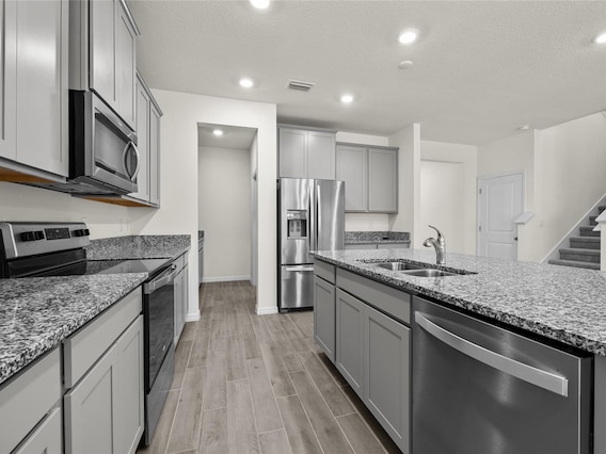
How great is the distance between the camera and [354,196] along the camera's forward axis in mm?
4853

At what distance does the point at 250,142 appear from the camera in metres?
5.33

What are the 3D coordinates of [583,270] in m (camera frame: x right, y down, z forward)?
(1.41, 0.22, 1.47)

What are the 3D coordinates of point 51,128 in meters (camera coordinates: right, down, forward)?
(-1.01, -0.40, 1.24)

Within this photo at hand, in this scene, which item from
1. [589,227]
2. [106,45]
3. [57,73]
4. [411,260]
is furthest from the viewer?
[589,227]

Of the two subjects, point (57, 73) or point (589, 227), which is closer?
point (57, 73)

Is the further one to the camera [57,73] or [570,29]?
[570,29]

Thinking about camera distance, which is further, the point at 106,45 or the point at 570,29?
the point at 570,29

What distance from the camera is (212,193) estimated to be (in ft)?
19.2

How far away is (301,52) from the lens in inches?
107

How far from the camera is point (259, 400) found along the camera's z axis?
195cm

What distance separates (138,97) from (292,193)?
196cm

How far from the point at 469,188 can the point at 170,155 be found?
5474 millimetres

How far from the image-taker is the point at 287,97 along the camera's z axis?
368 cm

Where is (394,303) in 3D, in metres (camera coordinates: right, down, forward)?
(0.43, 0.36, 1.41)

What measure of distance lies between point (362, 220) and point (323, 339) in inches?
123

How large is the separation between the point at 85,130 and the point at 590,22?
3.50 m

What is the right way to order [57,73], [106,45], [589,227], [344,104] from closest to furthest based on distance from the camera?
[57,73] → [106,45] → [344,104] → [589,227]

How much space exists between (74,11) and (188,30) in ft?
3.89

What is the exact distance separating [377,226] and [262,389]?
3.77m

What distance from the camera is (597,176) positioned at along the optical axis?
5.51m

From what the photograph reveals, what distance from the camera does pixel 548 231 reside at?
5016mm

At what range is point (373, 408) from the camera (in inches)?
63.3
